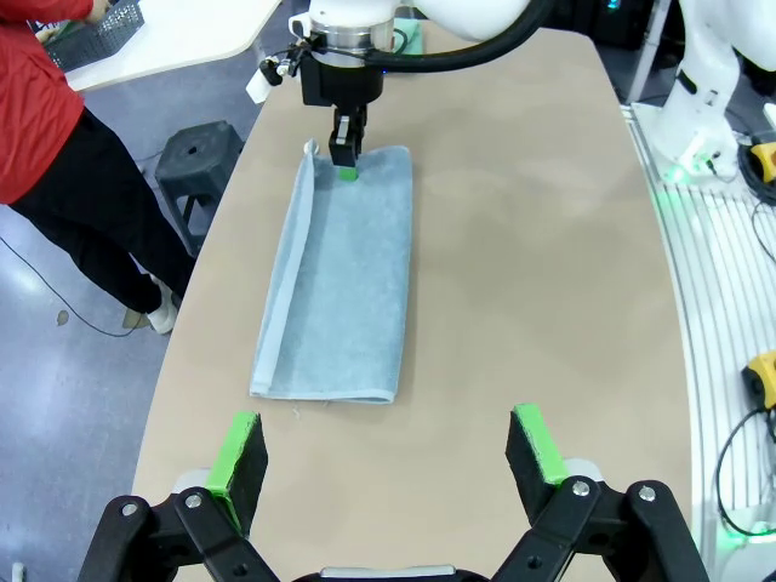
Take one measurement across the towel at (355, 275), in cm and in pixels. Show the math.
Physical size ≈ 16.1 cm
Edges: (274, 264), (407, 282)
Size in pixels = √((407 - 274)² + (282 - 264)²) = 134 px
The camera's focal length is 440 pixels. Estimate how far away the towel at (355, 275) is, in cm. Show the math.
Distance from the camera = focal length · physical size / size in pixels = 440 · 16.1 / 134 = 52.9 cm
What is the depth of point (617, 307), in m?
0.45
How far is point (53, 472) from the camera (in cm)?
127.5
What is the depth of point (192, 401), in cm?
44.5
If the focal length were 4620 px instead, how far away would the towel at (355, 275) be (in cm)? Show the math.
Distance from the camera = focal length · physical size / size in pixels = 4620 · 16.1 / 134 = 555.1 cm
